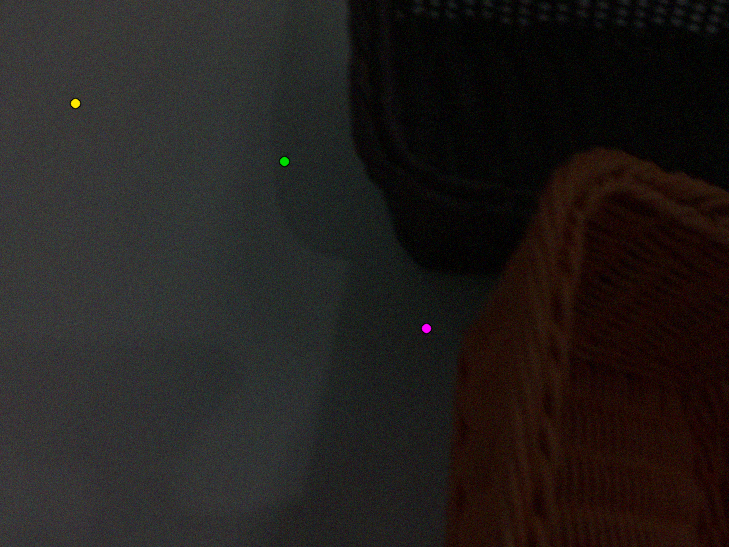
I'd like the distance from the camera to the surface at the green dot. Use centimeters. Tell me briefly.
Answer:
I'd estimate 39.1 centimetres.
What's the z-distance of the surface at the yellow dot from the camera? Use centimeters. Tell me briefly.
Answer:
Maybe 40.9 centimetres.
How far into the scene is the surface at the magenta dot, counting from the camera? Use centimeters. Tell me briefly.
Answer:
Around 35.9 centimetres.
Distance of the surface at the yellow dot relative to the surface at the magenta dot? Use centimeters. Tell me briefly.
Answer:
Looks like 24.3 centimetres.
